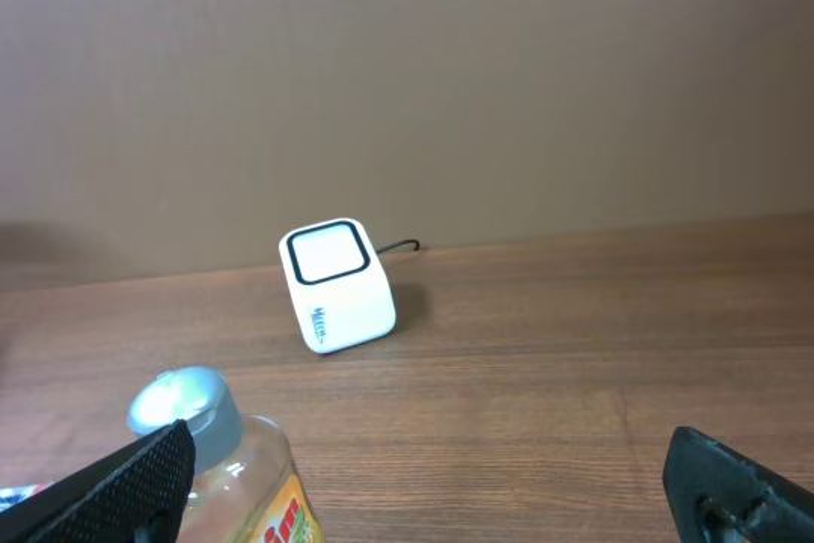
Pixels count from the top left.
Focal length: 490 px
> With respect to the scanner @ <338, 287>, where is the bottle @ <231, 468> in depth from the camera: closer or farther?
closer
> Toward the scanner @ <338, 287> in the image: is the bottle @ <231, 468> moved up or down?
up
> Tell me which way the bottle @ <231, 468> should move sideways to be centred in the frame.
right
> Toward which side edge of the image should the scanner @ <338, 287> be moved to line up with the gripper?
right
